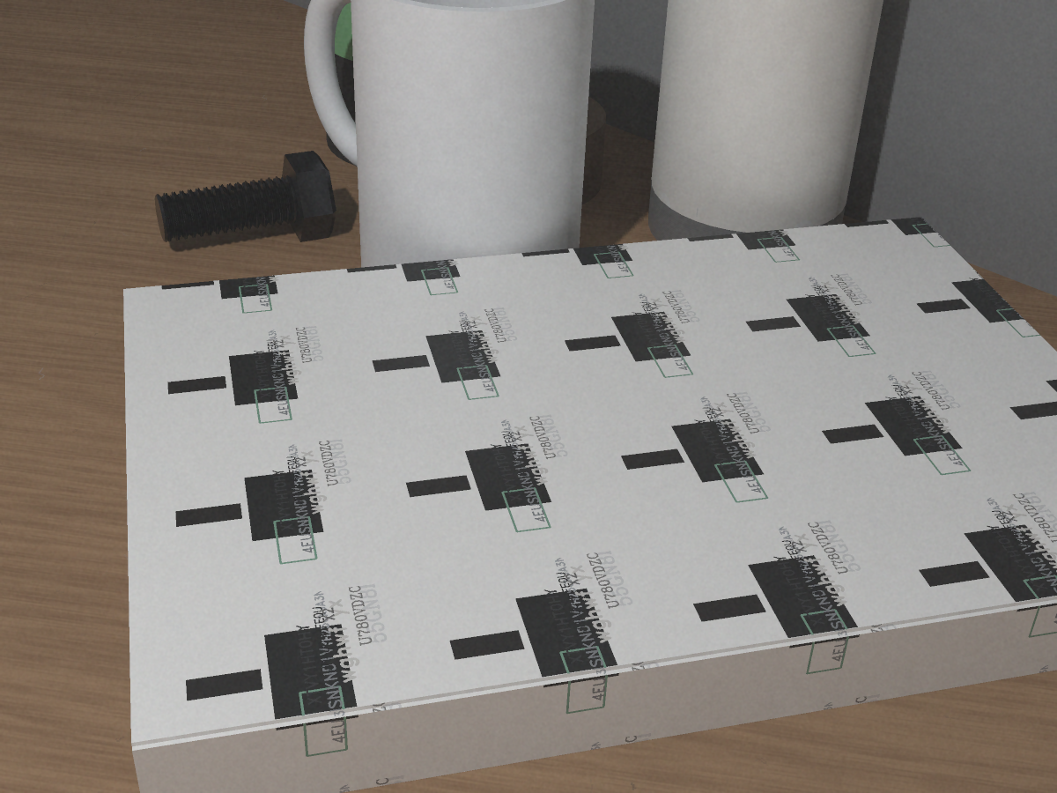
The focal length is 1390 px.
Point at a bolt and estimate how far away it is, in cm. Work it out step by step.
Location: (255, 203)
Endpoints: (157, 221), (332, 191)
Size in the image = √((332 - 157)² + (221 - 191)²) = 178 px
Physical size ≈ 5.5 cm
Depth = focal length · physical size / size in the image = 1390 · 5.5 / 178 = 42.9 cm
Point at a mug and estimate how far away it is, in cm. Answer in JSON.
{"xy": [459, 122], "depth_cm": 38.4}
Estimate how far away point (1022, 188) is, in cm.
43.7
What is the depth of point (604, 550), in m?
0.302
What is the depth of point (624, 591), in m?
0.292
